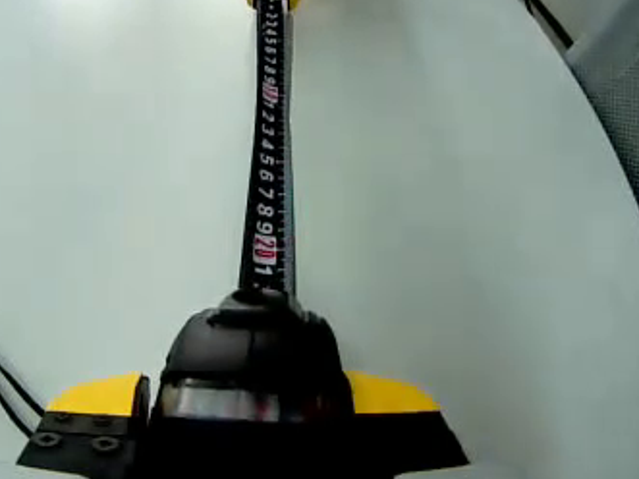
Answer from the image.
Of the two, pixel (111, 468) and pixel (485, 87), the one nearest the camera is pixel (111, 468).
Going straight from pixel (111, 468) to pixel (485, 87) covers 0.289 m.
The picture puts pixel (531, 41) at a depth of 0.293 m.
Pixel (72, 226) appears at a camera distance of 0.183 m.
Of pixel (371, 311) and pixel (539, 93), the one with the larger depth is pixel (539, 93).
